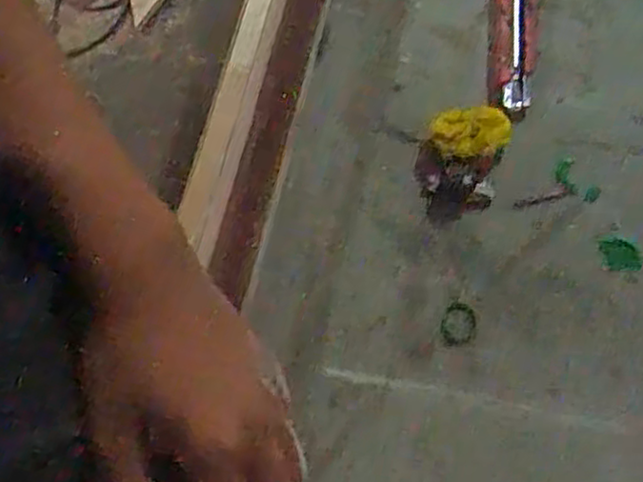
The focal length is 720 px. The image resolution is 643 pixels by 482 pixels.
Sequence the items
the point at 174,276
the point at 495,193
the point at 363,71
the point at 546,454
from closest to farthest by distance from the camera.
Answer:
the point at 174,276 → the point at 546,454 → the point at 495,193 → the point at 363,71

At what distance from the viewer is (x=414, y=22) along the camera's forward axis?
517 millimetres

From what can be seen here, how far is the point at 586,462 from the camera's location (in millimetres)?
390

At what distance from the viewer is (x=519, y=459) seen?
396 mm

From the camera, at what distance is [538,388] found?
16.08 inches

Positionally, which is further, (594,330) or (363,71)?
(363,71)

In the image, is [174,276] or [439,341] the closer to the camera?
[174,276]

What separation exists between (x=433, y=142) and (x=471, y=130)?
0.96 inches

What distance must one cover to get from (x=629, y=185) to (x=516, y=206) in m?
0.073

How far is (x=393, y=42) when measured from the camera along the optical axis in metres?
0.514

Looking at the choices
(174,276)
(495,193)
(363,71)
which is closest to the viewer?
(174,276)

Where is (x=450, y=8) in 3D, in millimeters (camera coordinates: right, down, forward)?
(93, -168, 513)

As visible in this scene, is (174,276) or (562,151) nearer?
(174,276)

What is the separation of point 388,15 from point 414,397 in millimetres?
277

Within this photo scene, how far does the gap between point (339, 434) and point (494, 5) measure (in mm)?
308

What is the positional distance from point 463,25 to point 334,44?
92 mm

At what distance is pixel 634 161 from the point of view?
44.8cm

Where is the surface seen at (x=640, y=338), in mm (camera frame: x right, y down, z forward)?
(185, 57, 410)

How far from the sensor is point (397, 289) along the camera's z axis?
1.426 feet

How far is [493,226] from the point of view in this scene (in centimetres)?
44.2

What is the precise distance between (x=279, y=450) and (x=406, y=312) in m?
0.124

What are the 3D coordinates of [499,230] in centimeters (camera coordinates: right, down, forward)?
(11.0, -0.7, 44.1)

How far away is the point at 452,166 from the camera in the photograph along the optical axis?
450mm
